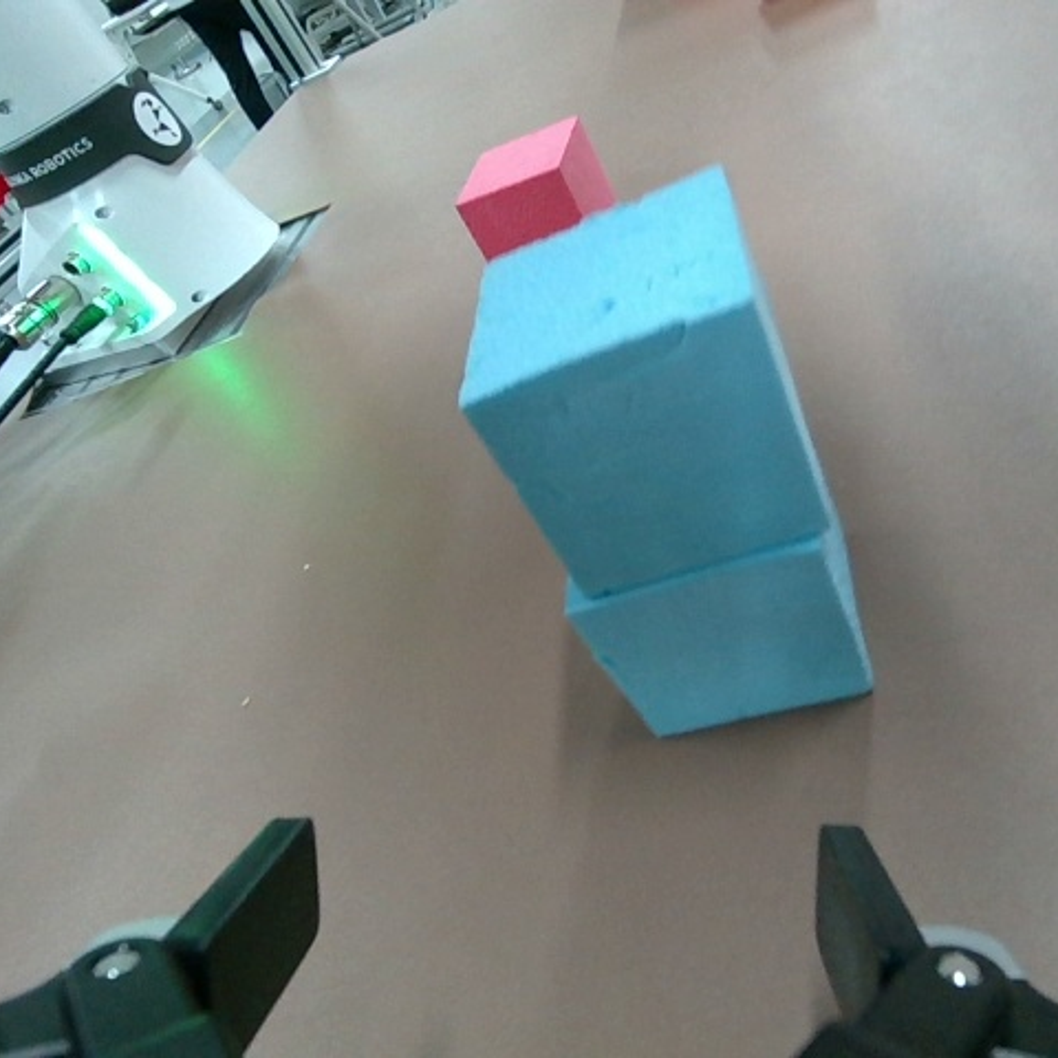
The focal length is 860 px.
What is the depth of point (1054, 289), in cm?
30.7
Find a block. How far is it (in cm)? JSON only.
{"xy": [541, 181], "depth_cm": 41.9}
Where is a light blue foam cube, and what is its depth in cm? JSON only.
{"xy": [746, 638], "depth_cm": 21.4}
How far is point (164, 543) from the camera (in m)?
0.44
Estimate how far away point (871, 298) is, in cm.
34.6
